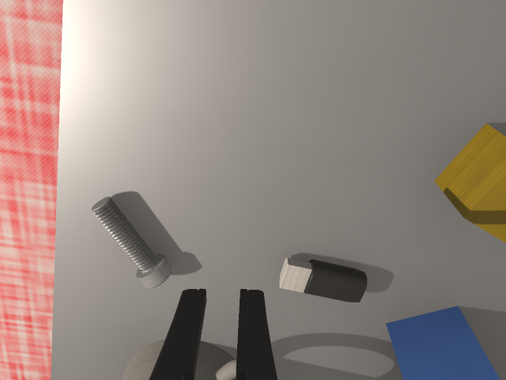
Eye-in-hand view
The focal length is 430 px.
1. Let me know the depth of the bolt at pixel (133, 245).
227 mm
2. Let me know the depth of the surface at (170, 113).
207 mm
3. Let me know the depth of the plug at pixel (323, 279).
233 mm
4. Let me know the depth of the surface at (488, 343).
272 mm
